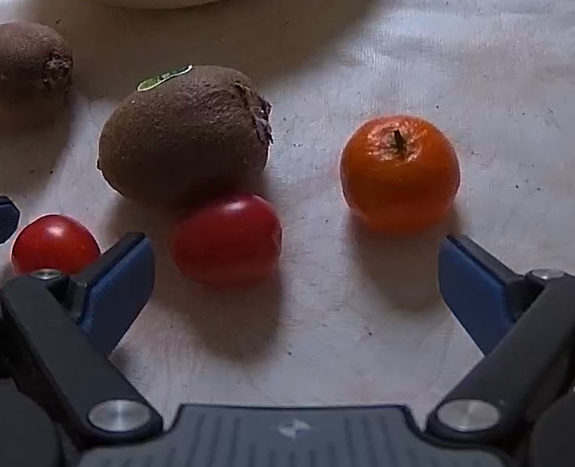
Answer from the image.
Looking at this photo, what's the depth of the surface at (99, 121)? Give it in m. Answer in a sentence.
The camera is 0.241m from the surface at (99, 121).

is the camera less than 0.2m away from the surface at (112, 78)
no

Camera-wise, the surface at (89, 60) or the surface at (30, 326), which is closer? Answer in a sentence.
The surface at (30, 326) is closest.

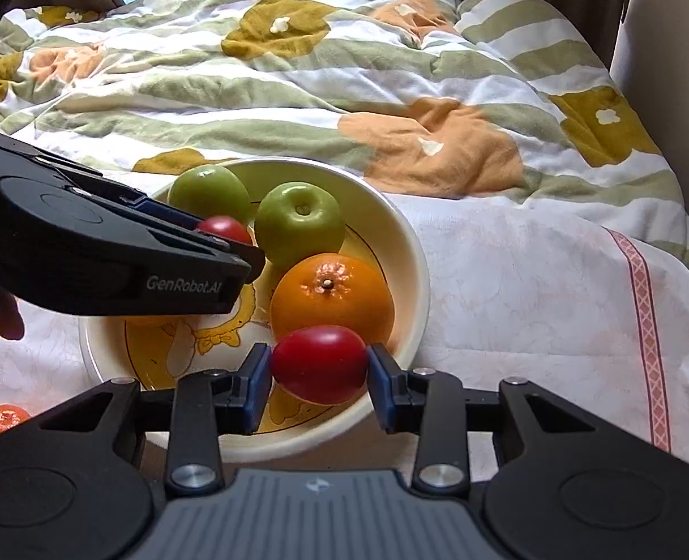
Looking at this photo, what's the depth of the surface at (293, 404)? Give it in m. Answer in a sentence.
The camera is 0.212m from the surface at (293, 404).

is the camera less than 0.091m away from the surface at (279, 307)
no

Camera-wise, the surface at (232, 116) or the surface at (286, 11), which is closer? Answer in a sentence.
The surface at (232, 116) is closest.

